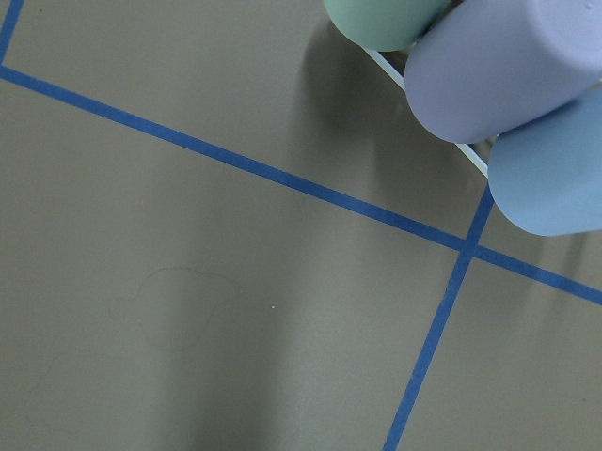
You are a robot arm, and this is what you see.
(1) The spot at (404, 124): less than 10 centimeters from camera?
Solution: no
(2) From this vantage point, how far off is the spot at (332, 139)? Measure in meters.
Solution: approx. 0.335 meters
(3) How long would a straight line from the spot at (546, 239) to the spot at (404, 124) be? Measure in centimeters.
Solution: approx. 13.9 centimeters
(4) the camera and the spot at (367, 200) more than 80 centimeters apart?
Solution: no
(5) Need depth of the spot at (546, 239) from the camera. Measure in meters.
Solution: approx. 0.331 meters
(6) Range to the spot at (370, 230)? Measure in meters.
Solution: approx. 0.336 meters
